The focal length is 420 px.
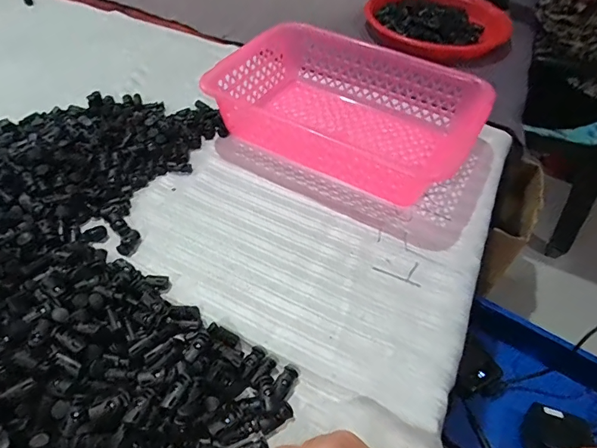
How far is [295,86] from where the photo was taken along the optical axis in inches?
22.82

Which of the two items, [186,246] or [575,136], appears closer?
[186,246]

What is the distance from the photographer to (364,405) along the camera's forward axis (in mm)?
322

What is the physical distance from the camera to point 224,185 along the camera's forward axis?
0.465 metres

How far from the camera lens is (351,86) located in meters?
0.554

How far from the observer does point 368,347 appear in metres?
0.350

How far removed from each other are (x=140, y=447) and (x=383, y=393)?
17.9cm

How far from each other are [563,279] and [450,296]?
60.5 centimetres

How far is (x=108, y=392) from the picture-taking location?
29.9cm

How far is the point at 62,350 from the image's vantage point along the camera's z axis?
30.3 centimetres

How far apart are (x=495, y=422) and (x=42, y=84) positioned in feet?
2.590

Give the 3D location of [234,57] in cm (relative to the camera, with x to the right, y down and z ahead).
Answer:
(-7.6, -19.9, 49.9)

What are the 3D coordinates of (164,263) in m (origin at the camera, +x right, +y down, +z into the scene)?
(-0.128, 0.037, 0.397)

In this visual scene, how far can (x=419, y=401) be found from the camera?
0.322m

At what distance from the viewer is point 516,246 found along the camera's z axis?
26.10 inches

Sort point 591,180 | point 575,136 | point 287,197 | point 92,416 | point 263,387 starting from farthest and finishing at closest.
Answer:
point 591,180, point 575,136, point 287,197, point 263,387, point 92,416

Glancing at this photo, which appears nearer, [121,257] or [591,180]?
[121,257]

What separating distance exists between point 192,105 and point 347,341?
37.2cm

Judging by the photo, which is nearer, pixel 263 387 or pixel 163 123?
pixel 263 387

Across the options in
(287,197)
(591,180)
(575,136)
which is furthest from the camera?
(591,180)

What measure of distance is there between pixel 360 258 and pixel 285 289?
0.081 metres

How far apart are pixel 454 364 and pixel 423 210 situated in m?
0.168

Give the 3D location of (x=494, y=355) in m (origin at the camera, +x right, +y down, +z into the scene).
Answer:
(0.290, 0.195, 0.618)
